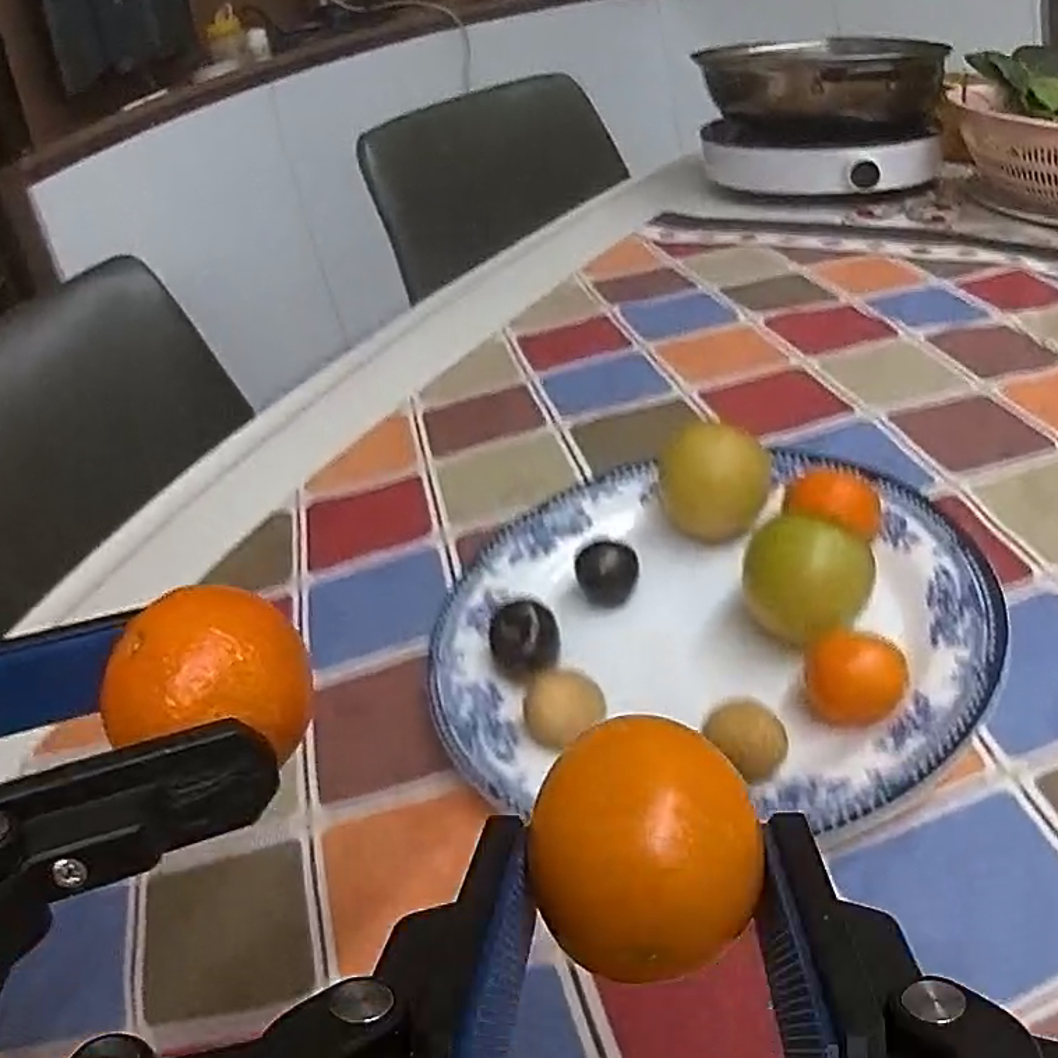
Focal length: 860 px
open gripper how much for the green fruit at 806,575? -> 4.5 centimeters.
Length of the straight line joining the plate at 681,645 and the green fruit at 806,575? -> 5.8 centimeters.
